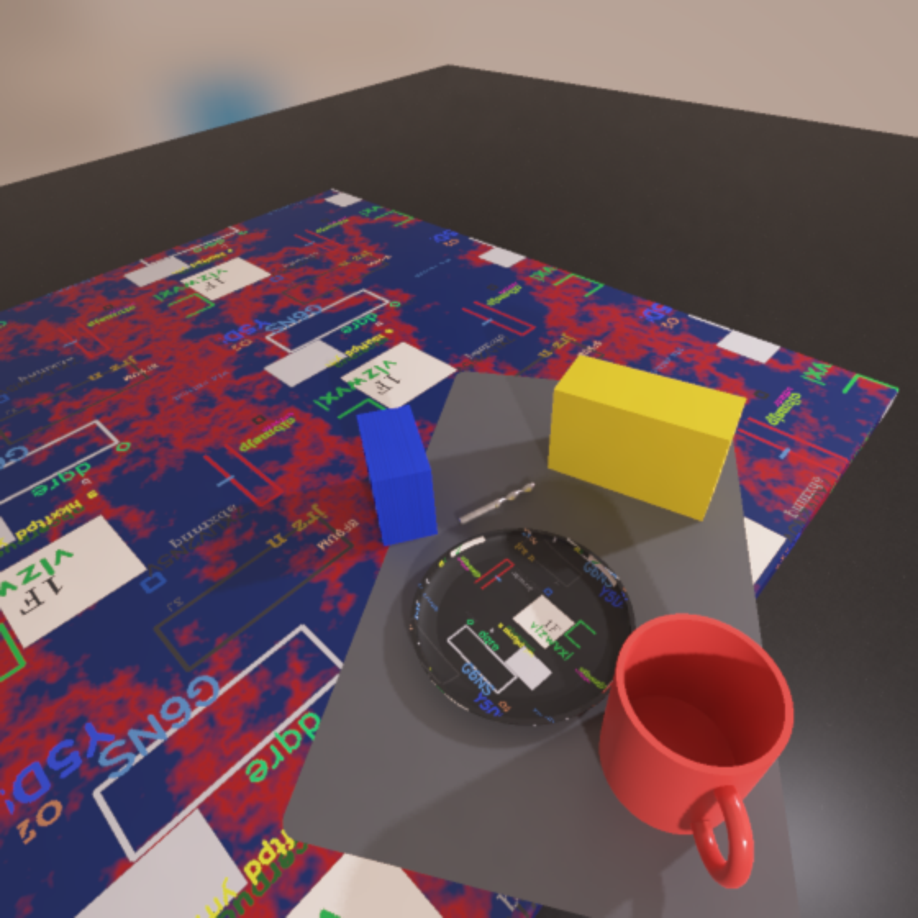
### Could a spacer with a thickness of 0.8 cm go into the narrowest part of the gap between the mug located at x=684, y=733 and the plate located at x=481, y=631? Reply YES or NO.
NO

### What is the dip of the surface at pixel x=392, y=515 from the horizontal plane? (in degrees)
90°

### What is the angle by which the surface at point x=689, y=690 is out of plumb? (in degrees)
2°

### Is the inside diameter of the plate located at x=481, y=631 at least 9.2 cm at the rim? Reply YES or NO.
YES

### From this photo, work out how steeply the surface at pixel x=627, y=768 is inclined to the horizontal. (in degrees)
89°

